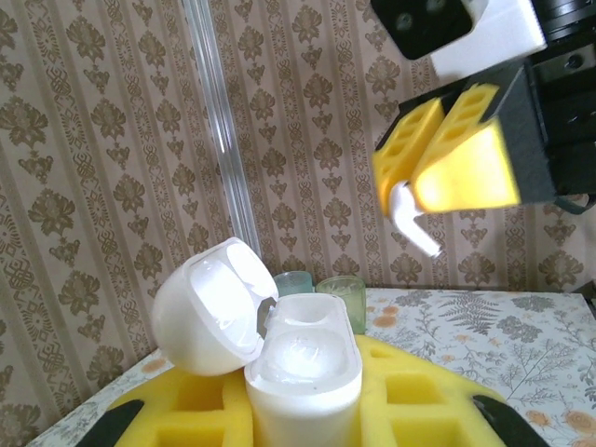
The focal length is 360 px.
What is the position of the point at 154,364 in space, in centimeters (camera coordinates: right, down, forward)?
(-25.8, 24.6, 63.2)

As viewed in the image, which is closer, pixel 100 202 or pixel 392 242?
pixel 100 202

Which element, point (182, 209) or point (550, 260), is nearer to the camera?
point (550, 260)

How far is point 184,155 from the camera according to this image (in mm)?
802

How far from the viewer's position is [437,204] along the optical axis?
5.38 inches

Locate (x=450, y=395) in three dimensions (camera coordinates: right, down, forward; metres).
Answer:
(0.026, 0.029, 0.062)

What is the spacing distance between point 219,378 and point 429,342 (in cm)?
55.0

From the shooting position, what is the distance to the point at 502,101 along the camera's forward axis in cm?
13.5

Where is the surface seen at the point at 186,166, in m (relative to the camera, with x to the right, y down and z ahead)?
(-0.255, -0.129, 0.806)

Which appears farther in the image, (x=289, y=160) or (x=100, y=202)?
(x=289, y=160)

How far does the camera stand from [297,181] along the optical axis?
0.854m

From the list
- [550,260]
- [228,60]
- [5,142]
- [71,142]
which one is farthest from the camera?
[228,60]

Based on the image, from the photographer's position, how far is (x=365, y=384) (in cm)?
6.5

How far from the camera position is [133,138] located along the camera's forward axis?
2.261 feet

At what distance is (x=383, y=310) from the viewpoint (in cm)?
67.5

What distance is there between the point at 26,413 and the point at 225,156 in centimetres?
61.8

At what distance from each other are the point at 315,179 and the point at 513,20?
66.8cm

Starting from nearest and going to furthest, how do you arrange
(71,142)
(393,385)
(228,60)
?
(393,385)
(71,142)
(228,60)

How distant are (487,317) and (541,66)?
52.2 cm

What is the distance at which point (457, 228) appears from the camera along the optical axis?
720mm

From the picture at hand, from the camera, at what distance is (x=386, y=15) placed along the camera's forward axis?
17.8 cm

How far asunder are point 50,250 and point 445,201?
1.985 feet

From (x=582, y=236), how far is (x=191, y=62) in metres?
0.870
